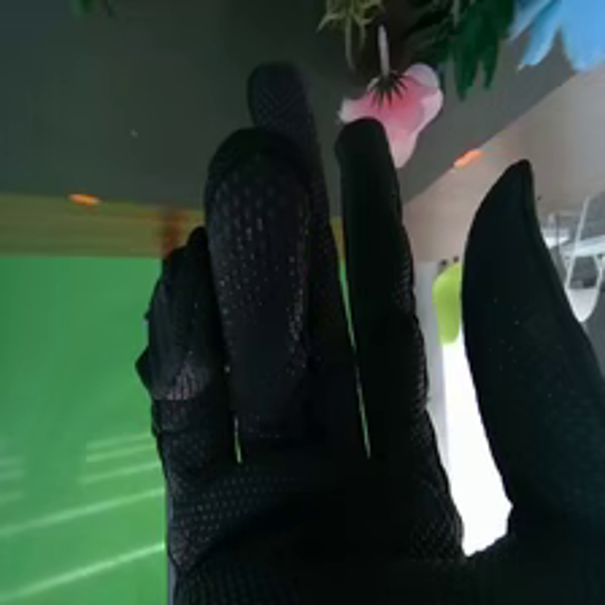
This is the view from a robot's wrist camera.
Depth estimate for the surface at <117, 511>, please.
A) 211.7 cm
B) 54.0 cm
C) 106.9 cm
C
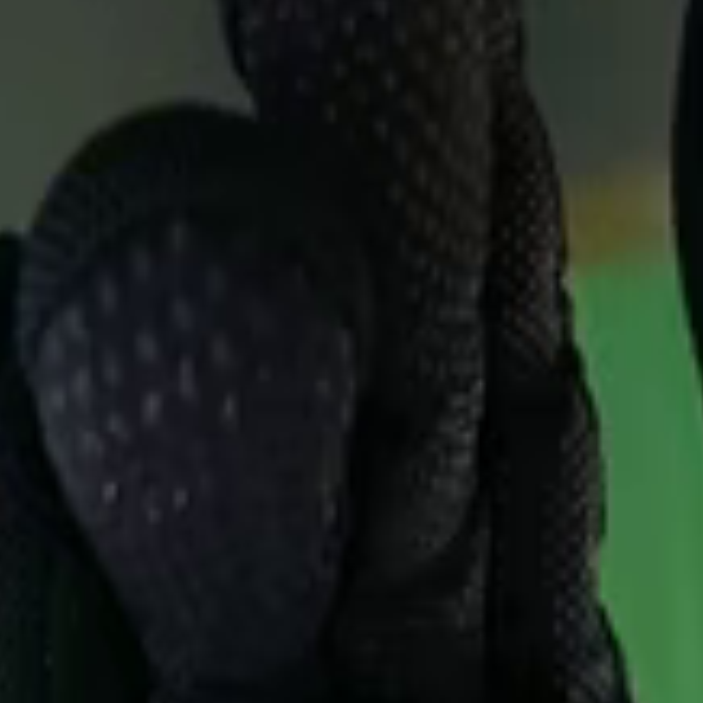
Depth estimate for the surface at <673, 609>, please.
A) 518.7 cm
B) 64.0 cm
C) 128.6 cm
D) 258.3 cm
C
